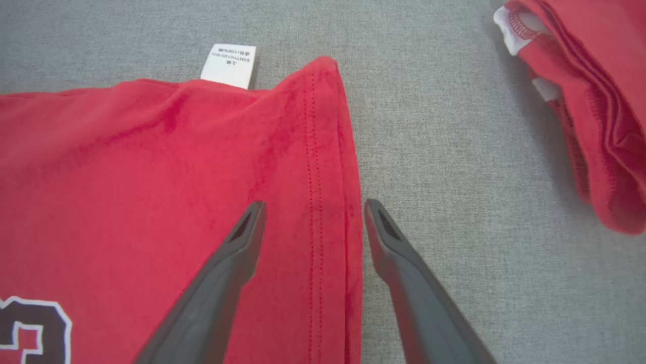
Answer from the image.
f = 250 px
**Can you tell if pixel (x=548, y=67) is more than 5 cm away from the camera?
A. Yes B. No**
A

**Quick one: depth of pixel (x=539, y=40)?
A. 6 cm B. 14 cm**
B

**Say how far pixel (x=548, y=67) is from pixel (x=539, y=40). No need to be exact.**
2 cm.

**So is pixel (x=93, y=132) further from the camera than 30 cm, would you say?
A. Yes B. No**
B

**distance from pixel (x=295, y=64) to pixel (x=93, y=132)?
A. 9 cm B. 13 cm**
B

